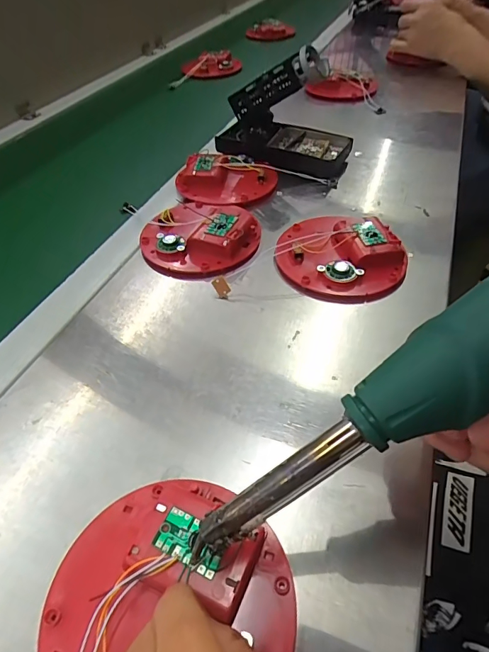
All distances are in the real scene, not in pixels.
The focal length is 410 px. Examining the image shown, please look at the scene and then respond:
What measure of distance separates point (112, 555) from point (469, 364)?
20.0 cm

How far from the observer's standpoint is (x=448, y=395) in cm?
15.5

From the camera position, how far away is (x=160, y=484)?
0.244 meters

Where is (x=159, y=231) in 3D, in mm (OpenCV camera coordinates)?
(-88, -97, 422)

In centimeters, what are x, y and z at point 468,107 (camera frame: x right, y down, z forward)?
(44.8, -43.8, 82.3)

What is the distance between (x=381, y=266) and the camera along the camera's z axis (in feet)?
1.228

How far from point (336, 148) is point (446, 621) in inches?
20.37

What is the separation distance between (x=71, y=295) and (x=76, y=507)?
20.2 centimetres

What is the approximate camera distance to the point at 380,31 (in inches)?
42.82

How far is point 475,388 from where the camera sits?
0.507 feet

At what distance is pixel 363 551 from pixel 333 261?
0.235m

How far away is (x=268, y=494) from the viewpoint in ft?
0.579

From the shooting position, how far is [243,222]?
0.412m

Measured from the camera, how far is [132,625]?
0.659 feet

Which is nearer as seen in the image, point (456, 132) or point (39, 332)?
point (39, 332)

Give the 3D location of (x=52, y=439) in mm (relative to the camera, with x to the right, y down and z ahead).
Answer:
(-128, 76, 275)

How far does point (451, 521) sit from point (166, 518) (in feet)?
0.817

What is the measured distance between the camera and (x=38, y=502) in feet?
0.807

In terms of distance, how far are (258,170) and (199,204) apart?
87mm

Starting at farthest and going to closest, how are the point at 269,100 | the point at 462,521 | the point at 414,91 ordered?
the point at 414,91, the point at 269,100, the point at 462,521

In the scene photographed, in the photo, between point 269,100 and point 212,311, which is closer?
point 212,311

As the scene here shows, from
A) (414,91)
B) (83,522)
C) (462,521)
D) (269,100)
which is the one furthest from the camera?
(414,91)

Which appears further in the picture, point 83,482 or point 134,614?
point 83,482
